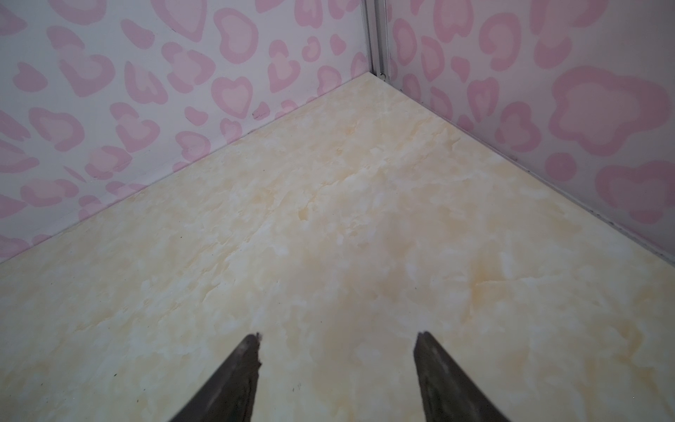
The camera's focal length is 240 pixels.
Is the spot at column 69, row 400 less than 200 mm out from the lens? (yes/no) No
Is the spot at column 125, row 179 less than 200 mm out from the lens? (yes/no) No
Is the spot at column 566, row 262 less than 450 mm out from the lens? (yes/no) Yes
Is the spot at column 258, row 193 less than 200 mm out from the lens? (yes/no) No
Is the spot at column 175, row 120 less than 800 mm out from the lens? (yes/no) Yes
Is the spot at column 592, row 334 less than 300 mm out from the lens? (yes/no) Yes
